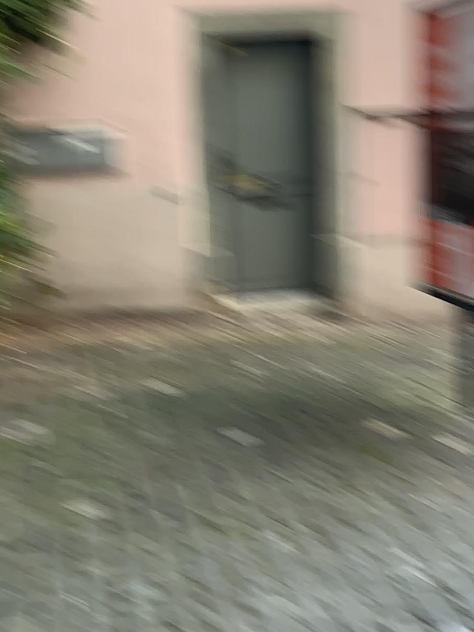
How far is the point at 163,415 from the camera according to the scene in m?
3.85

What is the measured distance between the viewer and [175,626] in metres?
2.22

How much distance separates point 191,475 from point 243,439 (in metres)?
0.44

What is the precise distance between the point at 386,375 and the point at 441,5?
75.2 inches

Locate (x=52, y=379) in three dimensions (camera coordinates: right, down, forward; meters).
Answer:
(-0.95, 0.33, 4.36)

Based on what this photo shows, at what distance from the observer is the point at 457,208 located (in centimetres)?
368

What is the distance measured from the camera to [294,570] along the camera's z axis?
250 centimetres

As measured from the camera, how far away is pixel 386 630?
7.25 feet

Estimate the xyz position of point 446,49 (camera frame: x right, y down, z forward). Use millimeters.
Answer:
(904, -1151, 3596)

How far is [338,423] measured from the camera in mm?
3797

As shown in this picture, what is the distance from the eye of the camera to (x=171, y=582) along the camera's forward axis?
243 centimetres

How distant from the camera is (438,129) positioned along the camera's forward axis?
12.1 feet

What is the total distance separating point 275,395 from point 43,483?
142 centimetres

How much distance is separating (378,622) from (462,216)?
1.97m

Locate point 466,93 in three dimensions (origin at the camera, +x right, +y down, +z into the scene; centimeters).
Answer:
(96, -93, 350)

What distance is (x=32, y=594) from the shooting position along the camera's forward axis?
2354 mm
